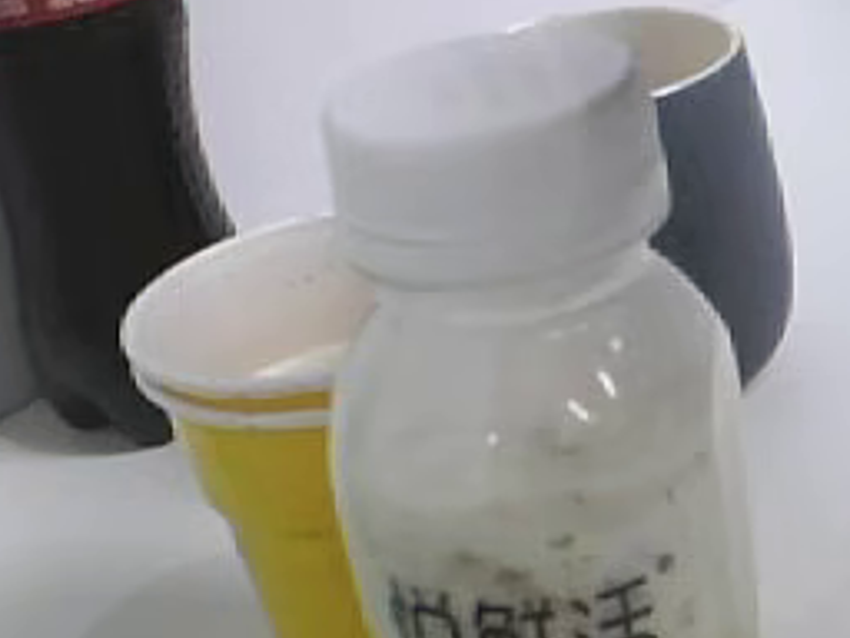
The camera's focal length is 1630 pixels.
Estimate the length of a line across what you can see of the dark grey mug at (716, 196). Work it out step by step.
Physical size ~ 10.2 cm
Opposite edges: (658, 7), (768, 362)
Apparent size = sqrt((768 - 658)**2 + (362 - 7)**2) = 372 px
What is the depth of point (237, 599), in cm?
35.9
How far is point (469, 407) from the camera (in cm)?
19.3
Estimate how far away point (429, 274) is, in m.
0.187
